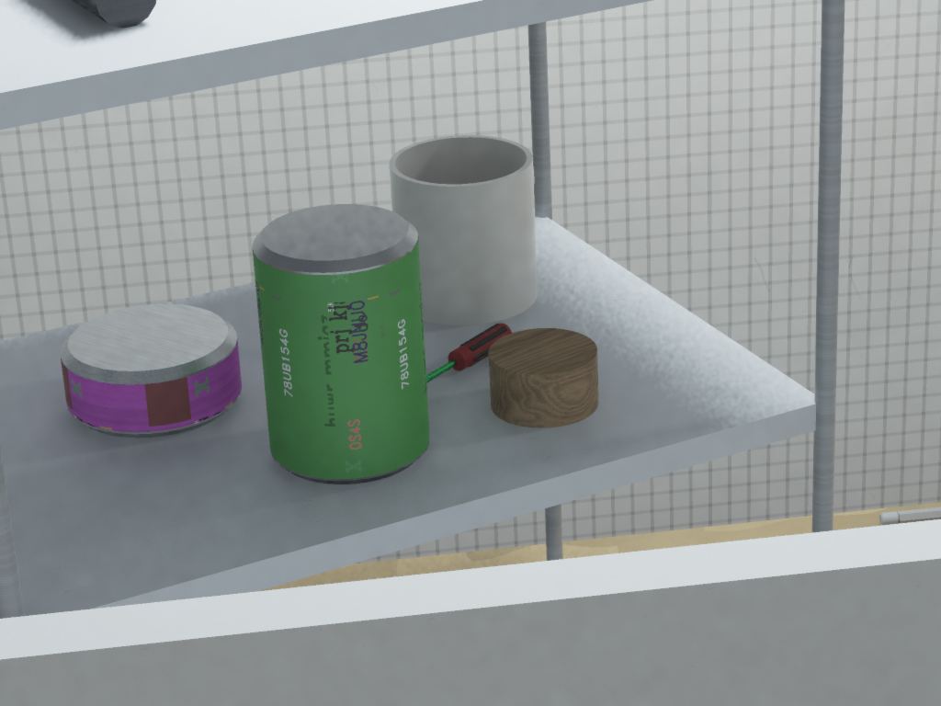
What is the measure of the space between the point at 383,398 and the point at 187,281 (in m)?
0.638

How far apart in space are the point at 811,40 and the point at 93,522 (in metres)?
0.784

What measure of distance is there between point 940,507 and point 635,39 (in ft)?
1.267

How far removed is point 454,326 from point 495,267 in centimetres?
3.8

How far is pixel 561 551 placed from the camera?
4.825 ft

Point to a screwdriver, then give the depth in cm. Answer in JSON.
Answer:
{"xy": [471, 350], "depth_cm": 119.7}

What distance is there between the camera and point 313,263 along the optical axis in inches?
41.33

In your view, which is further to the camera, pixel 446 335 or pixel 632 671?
pixel 446 335

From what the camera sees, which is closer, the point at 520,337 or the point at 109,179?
the point at 520,337

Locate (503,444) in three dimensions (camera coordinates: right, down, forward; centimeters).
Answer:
(1.5, 4.2, 112.5)

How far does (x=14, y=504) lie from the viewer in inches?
43.03

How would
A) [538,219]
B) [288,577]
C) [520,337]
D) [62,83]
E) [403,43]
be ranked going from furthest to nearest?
[538,219], [520,337], [288,577], [403,43], [62,83]

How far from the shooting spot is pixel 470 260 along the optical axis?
123.2 centimetres

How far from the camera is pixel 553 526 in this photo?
4.792ft

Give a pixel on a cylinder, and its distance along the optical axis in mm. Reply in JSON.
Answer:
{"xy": [543, 378], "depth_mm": 1127}

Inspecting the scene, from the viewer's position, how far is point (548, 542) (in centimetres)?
146.7

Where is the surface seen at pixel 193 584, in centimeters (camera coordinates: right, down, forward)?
(-11.7, 9.8, 102.6)

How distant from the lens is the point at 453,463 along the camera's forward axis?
1110mm

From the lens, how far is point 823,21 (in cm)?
106.8
